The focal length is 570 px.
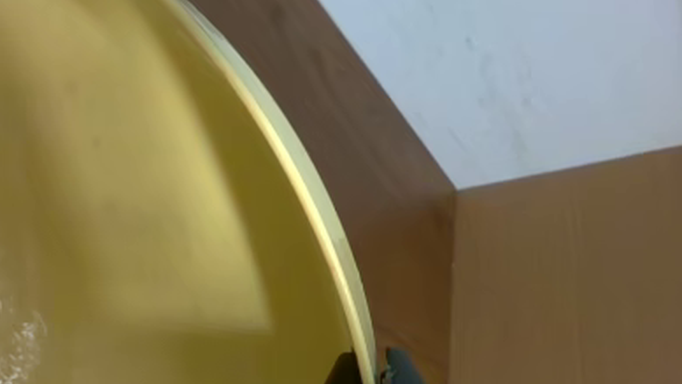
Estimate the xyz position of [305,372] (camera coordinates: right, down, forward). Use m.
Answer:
(-0.007, 0.035, 0.111)

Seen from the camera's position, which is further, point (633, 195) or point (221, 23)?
point (633, 195)

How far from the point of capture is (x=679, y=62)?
2.167 ft

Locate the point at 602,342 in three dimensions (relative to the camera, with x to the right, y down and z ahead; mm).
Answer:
(313, 181, 671)

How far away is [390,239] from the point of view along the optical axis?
694mm

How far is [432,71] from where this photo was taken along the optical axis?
0.722 metres

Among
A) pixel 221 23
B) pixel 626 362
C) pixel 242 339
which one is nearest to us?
pixel 242 339

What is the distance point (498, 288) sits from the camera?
2.574 feet

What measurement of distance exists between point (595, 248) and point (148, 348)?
0.716 m

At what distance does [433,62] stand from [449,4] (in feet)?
0.291

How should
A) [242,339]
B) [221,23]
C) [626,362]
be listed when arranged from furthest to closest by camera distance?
[626,362] > [221,23] > [242,339]

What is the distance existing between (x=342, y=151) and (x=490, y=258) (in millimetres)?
312

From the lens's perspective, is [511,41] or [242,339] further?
[511,41]

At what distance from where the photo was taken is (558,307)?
28.47 inches

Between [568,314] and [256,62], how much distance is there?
1.614 ft

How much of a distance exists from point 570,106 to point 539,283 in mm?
239

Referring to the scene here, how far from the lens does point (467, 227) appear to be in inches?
34.23

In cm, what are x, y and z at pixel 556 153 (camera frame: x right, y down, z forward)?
(31.2, -5.6, 81.3)

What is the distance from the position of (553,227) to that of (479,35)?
29.6cm

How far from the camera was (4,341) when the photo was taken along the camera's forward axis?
14.2 cm

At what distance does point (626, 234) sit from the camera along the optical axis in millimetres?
724

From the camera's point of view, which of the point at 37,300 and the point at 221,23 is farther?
the point at 221,23

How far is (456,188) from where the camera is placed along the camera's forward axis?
91.7 centimetres
